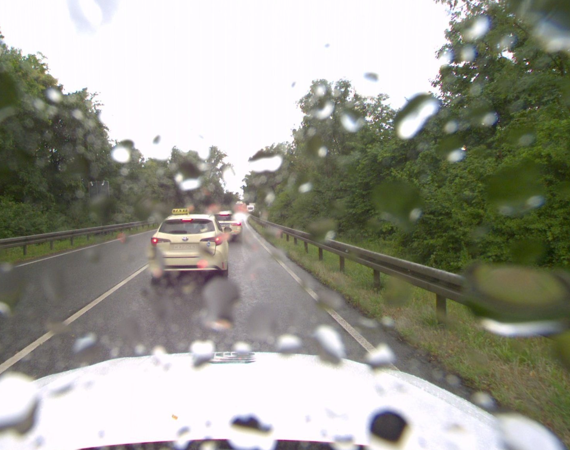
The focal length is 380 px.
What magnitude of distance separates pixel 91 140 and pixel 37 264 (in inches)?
683

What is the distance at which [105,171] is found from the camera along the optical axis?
89.2 ft

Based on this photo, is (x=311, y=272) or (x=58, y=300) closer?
(x=58, y=300)

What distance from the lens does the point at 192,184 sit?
65.8 m

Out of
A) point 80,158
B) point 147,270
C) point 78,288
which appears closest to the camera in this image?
point 78,288

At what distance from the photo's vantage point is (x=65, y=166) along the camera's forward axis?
25.0m

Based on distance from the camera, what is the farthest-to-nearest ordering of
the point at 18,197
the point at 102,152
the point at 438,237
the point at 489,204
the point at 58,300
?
the point at 102,152
the point at 18,197
the point at 438,237
the point at 489,204
the point at 58,300

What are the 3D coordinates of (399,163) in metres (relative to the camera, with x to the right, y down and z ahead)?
(4.23, -2.38, 15.68)

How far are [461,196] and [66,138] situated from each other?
2575cm

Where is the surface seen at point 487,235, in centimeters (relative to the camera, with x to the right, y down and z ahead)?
(425, 20, 921)

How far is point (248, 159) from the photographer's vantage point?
60333 millimetres

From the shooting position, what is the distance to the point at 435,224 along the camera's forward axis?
11016 mm

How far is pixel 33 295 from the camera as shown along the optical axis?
644cm

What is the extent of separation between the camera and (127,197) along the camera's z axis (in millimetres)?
36992

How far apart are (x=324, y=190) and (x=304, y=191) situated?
11.1ft

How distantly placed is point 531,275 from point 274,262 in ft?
19.0

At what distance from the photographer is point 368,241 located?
16.0 m

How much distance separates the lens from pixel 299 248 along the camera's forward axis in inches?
543

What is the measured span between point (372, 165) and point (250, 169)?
46.6 meters

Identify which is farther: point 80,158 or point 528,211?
point 80,158

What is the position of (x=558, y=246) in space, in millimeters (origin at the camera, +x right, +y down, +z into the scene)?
(4832, 353, 7954)

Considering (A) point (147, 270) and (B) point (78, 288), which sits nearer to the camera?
(B) point (78, 288)

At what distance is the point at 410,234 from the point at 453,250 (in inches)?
55.3
